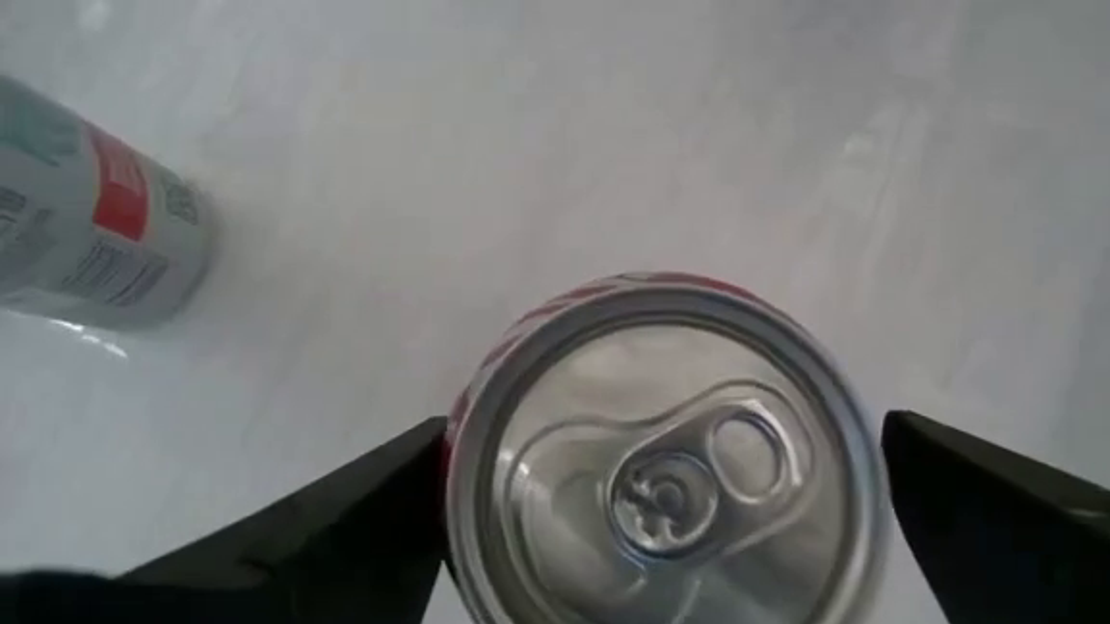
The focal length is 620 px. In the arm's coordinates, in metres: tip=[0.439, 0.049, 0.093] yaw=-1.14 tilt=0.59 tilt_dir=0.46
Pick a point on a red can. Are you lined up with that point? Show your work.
Red can: at (656, 484)
Going straight down, the gripper lands at: (673, 454)
Offset right in the image ~ -0.004 m
Offset up in the image ~ -0.006 m
Image right, in the arm's axes = (cos(yaw), sin(yaw)) = (cos(-1.14), sin(-1.14)) = (0.418, -0.909)
Image up, in the arm's axes = (-sin(yaw), cos(yaw)) = (0.909, 0.418)
Move = offset right * image right + offset up * image up = -0.004 * (0.418, -0.909) + (-0.006) * (0.909, 0.418) = (-0.007, 0.001) m
Goal = tip + move = (0.439, 0.049) + (-0.007, 0.001) = (0.432, 0.050) m
Distance to move = sqrt((-0.007)**2 + 0.001**2) = 0.007 m
Lined up (within 0.02 m)? 0.007 < 0.02, so yes
